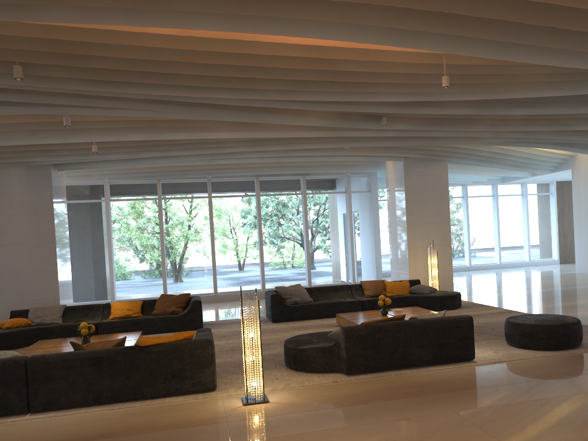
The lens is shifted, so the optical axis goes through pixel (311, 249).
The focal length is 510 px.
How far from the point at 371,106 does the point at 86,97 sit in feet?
13.1

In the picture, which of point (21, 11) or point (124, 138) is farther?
point (124, 138)

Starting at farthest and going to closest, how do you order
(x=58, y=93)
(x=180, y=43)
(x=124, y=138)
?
(x=124, y=138), (x=58, y=93), (x=180, y=43)

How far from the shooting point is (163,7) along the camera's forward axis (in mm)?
4191

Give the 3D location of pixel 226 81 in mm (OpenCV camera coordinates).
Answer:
(-1065, -2104, 6375)

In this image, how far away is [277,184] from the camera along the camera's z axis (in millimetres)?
15074

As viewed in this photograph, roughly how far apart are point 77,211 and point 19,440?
411 inches

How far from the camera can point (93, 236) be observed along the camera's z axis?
13.9 metres

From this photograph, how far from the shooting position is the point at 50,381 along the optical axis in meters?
5.18

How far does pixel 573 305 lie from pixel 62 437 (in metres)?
9.54

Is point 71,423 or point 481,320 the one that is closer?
point 71,423

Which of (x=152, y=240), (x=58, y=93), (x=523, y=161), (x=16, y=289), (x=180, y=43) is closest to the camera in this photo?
(x=180, y=43)

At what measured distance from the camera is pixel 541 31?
5.53 m

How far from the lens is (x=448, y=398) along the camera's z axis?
4986mm

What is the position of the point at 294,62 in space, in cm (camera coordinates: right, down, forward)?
(-21, -231, 630)

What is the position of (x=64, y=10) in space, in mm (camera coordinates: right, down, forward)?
(-2017, -1953, 4157)

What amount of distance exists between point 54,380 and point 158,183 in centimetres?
960

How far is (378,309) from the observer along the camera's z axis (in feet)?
34.6

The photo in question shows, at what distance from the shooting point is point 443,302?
10403mm

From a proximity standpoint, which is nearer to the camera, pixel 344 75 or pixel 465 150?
pixel 344 75

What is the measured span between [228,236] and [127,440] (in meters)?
10.6

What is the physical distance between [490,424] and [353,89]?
4553mm

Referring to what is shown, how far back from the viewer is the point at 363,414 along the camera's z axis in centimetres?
467
